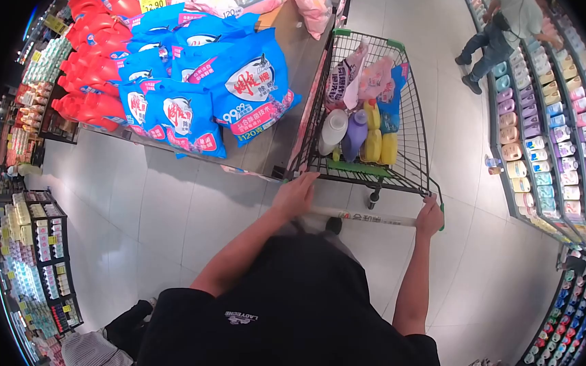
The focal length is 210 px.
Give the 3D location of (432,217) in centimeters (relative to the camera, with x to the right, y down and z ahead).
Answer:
(40.4, 9.6, 50.6)

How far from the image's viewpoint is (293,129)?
0.673 meters

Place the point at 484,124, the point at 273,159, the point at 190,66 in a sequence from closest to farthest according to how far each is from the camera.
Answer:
the point at 190,66, the point at 273,159, the point at 484,124

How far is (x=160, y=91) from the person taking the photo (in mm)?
490

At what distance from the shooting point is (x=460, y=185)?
131.0 cm

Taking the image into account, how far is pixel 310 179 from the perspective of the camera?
21.32 inches

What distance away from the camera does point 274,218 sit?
49.5cm

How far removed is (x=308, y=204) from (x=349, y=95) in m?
0.447

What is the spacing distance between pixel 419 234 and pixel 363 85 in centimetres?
72.4

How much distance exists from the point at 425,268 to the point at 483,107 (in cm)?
192.0

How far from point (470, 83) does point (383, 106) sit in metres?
1.394

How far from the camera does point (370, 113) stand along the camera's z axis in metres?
0.857

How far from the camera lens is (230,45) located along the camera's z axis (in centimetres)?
43.3

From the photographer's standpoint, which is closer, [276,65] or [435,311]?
[276,65]

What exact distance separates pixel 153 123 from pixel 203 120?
263 millimetres

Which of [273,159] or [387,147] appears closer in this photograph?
[273,159]

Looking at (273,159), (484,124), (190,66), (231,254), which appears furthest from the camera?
(484,124)

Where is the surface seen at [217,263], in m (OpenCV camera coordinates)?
(-0.152, 0.160, 0.379)

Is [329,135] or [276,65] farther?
[329,135]

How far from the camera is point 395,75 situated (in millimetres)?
815

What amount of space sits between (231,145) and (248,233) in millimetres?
359

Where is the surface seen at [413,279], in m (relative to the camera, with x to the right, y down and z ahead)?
(0.313, 0.249, 0.440)

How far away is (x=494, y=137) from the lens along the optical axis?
121.1 centimetres
